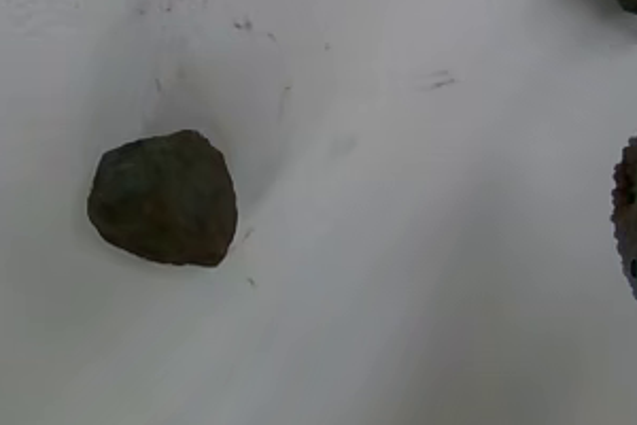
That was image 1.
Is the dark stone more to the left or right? left
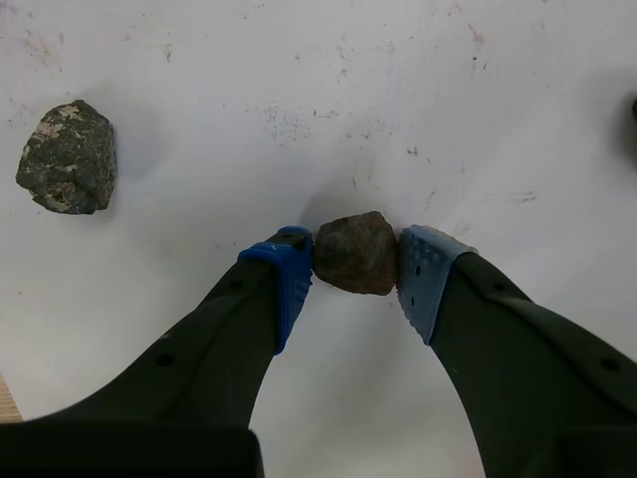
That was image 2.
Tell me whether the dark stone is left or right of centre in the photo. left
